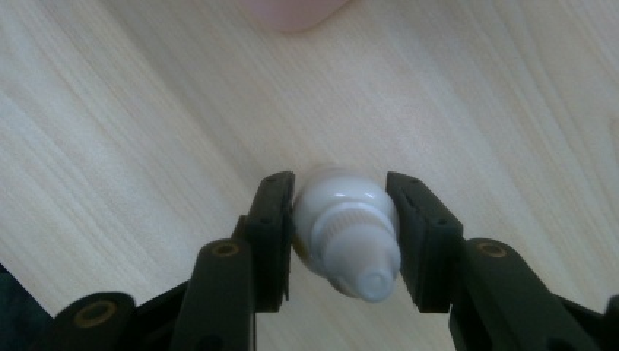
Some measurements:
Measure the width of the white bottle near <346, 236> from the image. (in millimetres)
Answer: About 28 millimetres.
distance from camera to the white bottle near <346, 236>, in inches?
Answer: About 2.9 inches.
